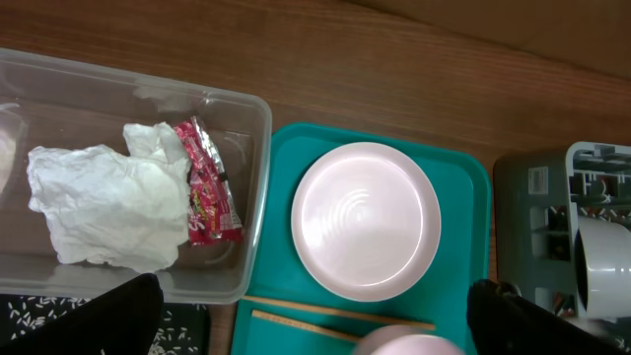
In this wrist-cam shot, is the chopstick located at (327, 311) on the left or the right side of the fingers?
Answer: right
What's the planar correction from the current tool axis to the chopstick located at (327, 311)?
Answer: 14 millimetres right, 231 millimetres down
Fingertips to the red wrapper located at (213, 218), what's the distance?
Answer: 281 millimetres
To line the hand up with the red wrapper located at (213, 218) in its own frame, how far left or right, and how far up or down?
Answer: 113 millimetres left, 122 millimetres down
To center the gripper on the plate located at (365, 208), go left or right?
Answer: right
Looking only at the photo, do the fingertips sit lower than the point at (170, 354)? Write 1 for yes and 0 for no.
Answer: 0
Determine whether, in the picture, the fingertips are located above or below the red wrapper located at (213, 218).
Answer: below
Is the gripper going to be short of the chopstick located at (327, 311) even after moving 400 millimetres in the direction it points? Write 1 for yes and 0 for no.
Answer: 0
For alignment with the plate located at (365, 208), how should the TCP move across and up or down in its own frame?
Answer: 61 millimetres right, 137 millimetres down
